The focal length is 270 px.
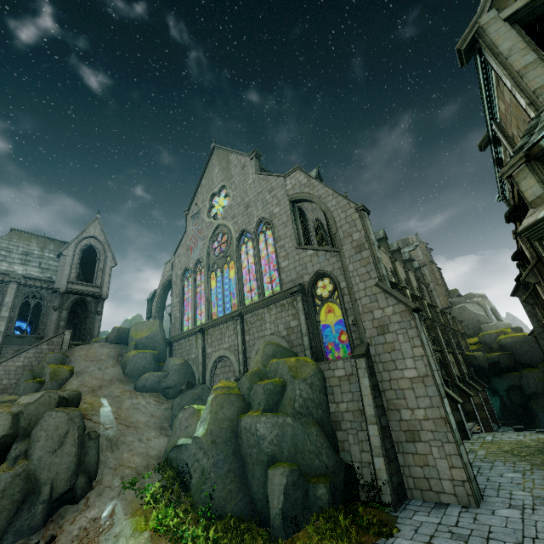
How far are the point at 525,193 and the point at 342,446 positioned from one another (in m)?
12.3

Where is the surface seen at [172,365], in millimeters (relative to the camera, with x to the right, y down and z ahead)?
(-8262, 7699, 22500)

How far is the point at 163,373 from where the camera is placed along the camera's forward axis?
2141 centimetres

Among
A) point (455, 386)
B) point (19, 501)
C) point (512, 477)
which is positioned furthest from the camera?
point (455, 386)

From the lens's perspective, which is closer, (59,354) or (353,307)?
(353,307)

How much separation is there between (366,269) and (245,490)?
38.9 ft

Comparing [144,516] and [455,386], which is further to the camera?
[455,386]

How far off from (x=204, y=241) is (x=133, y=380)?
537 inches

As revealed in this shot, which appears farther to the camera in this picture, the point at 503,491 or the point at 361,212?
the point at 361,212

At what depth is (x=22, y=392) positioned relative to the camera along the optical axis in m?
19.1

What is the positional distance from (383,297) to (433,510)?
28.0ft

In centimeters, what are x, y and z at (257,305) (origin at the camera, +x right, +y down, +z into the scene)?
(-100, 240, 1942)

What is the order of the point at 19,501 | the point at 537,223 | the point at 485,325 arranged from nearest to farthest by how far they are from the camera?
the point at 537,223, the point at 19,501, the point at 485,325

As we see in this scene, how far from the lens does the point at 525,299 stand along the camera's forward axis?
1381 centimetres

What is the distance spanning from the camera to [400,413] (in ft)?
40.4

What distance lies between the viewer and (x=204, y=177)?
30625 millimetres

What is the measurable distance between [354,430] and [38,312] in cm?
3567

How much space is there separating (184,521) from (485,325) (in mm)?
51518

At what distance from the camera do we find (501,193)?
17656 millimetres

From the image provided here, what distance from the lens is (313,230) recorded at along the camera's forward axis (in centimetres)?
2250

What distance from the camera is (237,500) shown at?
11.3 meters

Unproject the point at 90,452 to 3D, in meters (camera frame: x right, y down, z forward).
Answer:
(-8.29, 8.25, 12.42)

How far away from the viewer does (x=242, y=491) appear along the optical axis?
11.5m
